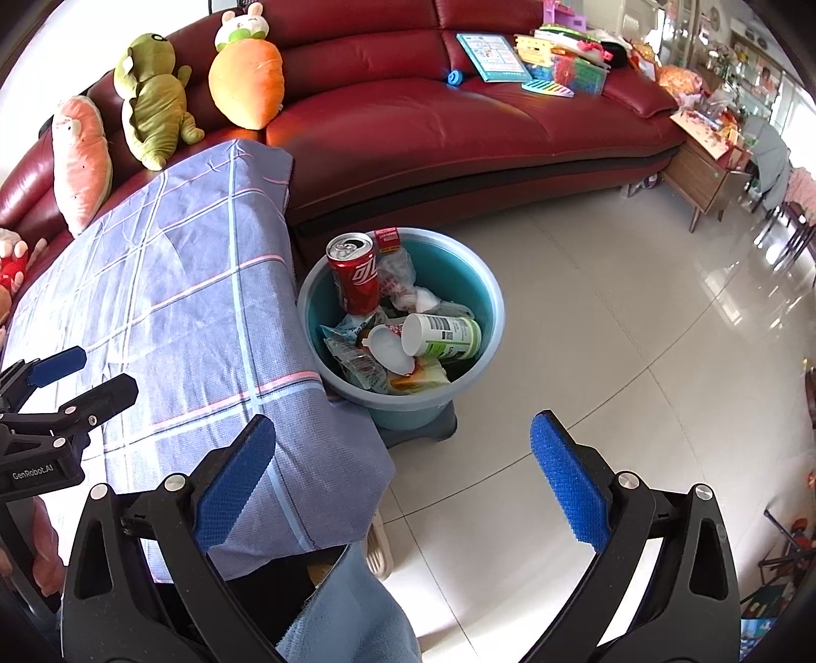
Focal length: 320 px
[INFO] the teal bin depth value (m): 0.37
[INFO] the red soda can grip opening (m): 0.05
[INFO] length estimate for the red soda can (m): 0.10
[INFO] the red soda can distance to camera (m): 0.35
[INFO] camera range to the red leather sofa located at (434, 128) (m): 0.60
